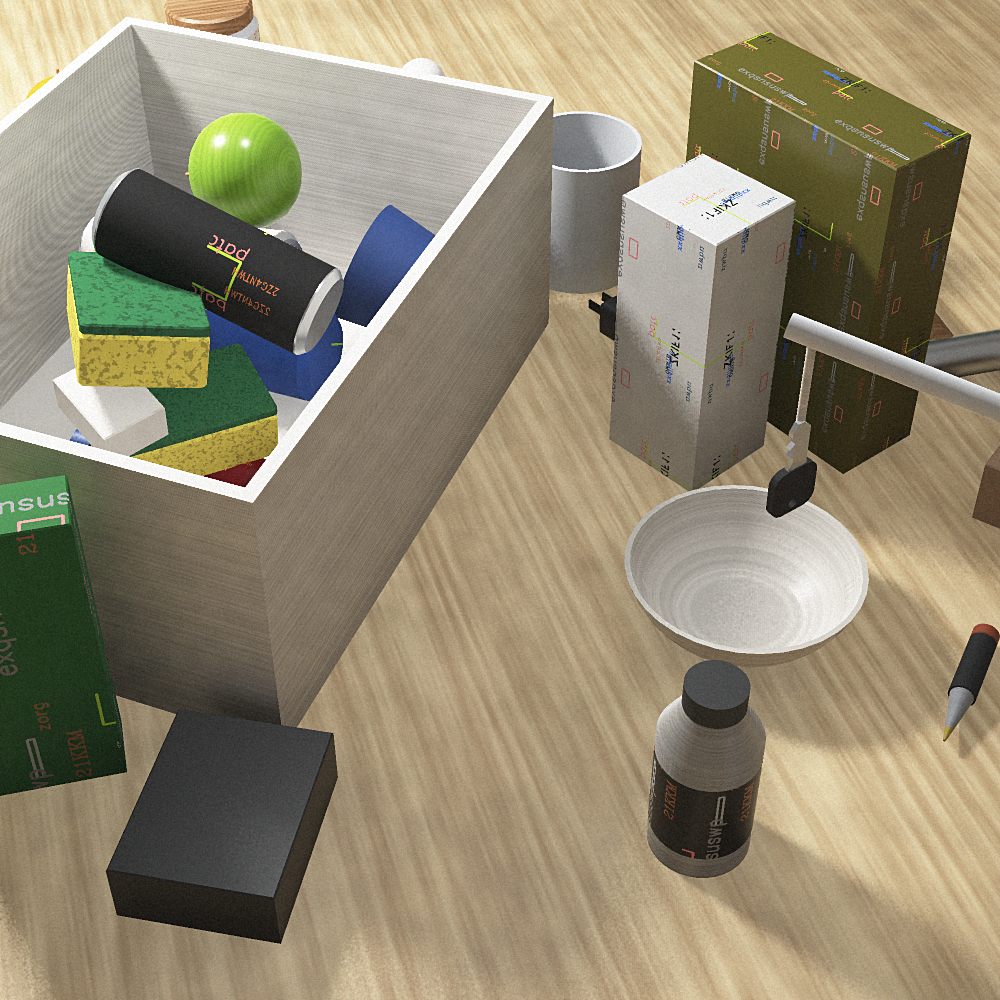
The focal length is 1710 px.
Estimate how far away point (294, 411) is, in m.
1.087
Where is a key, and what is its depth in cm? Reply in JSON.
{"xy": [794, 476], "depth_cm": 55.7}
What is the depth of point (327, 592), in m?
0.890
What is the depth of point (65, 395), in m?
0.923
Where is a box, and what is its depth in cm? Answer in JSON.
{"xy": [845, 224], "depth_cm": 95.2}
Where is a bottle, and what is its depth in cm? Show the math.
Location: (706, 773)
Edge pixels: (653, 761), (760, 776)
Size in pixels = √((760 - 653)² + (776 - 761)²) = 108 px
Real size ≈ 4.9 cm
Distance = focal length · real size / size in pixels = 1710 · 4.9 / 108 = 77.6 cm
